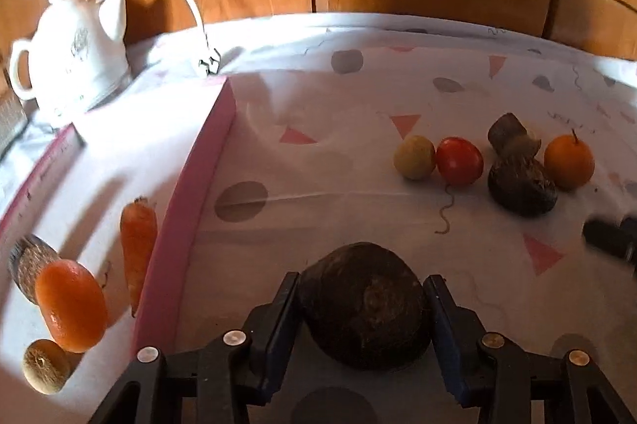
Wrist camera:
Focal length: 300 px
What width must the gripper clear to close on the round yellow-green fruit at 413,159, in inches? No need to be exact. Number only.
1
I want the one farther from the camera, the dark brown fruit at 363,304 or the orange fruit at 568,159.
orange fruit
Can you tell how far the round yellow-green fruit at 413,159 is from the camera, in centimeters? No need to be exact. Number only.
16
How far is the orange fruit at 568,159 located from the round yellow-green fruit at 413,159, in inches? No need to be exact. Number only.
4
